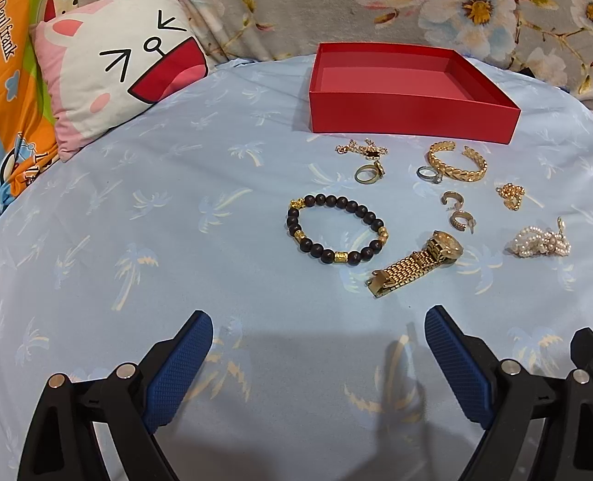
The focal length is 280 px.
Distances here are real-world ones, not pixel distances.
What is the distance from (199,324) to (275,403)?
0.167ft

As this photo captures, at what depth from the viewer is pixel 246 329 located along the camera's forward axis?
0.143 m

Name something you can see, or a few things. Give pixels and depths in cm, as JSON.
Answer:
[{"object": "bed", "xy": [131, 226], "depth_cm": 21.0}, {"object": "gold watch", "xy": [417, 263], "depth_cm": 15.4}]

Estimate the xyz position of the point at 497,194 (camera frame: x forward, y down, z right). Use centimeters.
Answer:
(19.5, -3.8, 17.0)

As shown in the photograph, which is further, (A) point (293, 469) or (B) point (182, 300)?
(B) point (182, 300)

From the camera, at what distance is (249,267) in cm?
17.1

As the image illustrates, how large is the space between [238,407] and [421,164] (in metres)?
0.234

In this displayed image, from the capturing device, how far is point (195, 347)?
0.102 m

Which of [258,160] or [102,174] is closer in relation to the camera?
[258,160]

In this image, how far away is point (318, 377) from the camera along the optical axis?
0.399 feet

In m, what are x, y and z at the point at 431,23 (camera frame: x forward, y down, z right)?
(0.397, -0.438, 0.263)

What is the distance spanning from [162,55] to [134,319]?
49.1 centimetres

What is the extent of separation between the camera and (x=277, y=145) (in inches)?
10.83

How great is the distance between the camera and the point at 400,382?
0.374 ft

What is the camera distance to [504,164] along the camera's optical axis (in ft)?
0.733

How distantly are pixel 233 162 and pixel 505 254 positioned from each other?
0.244 m

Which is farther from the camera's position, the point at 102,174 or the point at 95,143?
the point at 95,143

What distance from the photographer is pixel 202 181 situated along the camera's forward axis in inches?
9.54
